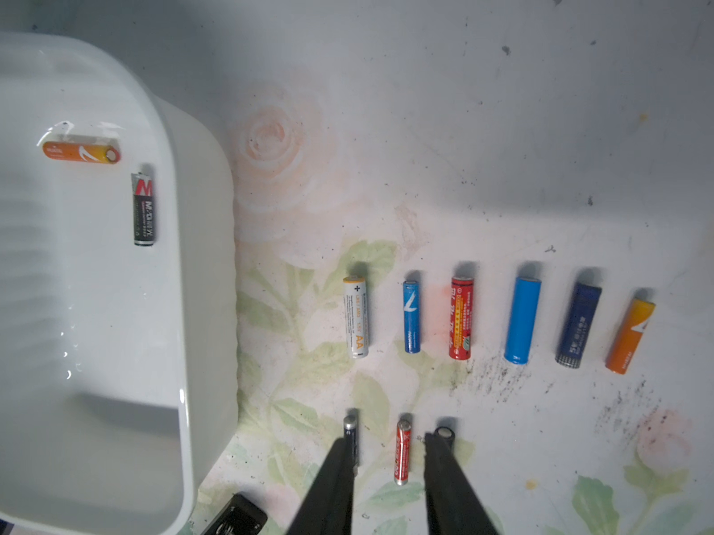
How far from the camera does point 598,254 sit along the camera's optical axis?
0.167 metres

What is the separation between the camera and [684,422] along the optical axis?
0.564 feet

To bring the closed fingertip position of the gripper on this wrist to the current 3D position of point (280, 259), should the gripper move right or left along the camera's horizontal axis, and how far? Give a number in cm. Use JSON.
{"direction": "left", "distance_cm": 5.8}

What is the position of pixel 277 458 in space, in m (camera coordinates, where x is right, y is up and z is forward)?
(-0.059, -0.136, 0.231)

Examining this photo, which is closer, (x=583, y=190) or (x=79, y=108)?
(x=583, y=190)

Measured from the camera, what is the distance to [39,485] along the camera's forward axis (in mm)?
208

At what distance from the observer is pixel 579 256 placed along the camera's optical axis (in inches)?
6.67

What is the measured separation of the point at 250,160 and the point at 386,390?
168 mm

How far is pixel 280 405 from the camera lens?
22.3cm

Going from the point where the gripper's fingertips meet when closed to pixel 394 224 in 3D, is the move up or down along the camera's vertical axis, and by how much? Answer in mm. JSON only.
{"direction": "up", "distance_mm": 78}

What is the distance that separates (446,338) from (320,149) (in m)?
0.137

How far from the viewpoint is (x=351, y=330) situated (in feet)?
0.623

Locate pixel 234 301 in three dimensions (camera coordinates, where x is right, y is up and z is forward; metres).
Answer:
(-0.080, -0.021, 0.206)

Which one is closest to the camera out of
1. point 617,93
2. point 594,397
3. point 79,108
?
point 617,93

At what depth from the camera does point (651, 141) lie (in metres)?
0.154

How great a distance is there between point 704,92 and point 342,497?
24.3 centimetres

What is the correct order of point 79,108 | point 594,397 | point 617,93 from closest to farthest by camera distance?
1. point 617,93
2. point 594,397
3. point 79,108

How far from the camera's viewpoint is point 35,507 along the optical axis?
0.198m

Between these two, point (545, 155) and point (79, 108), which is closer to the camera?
point (545, 155)

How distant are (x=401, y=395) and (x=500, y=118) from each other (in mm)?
174

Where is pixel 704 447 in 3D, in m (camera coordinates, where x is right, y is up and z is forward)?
(0.223, -0.108, 0.172)

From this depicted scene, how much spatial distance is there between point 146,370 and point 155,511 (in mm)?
87

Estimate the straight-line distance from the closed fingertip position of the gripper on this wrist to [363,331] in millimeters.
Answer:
98

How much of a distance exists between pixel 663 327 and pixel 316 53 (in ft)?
0.842

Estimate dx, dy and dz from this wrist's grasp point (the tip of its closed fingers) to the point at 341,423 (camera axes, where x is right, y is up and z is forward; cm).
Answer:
(-1.9, -5.3, 12.4)

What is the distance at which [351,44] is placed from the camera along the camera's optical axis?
0.176m

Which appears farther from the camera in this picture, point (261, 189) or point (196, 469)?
point (261, 189)
